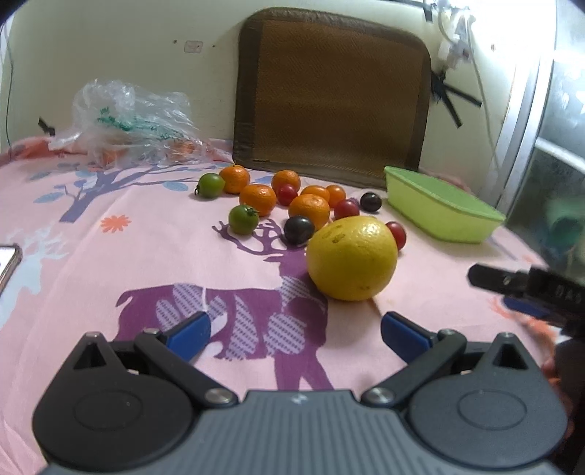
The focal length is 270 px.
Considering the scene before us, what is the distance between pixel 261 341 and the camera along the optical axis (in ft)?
0.50

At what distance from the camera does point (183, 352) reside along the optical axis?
0.11 m

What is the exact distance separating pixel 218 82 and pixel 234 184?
0.27 meters

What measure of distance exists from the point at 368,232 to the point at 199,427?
0.479 ft

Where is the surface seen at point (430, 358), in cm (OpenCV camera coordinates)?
(4.1, 3.4, 7.4)

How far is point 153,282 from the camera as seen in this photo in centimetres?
16.7

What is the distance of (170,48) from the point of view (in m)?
0.36

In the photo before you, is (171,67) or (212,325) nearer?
(212,325)

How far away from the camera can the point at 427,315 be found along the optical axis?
0.647 feet

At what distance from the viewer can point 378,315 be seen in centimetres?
18.5

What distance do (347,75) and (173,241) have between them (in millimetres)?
430

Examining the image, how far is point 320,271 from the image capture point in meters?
0.18

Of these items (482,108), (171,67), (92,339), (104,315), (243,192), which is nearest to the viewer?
(92,339)

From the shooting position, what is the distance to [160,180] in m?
0.32

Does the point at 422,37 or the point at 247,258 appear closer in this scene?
the point at 247,258

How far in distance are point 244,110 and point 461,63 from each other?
0.50 metres

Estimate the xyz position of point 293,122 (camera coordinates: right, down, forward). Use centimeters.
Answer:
(-1.2, -24.0, 46.5)

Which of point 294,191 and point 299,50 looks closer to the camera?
point 294,191

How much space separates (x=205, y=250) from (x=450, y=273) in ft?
0.80

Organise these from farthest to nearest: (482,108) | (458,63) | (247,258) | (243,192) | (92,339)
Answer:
(482,108) > (458,63) > (243,192) > (247,258) > (92,339)

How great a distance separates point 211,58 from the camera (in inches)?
15.19

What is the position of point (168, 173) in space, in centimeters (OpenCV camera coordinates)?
(-18.6, -11.1, 34.5)

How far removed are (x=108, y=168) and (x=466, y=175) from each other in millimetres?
773
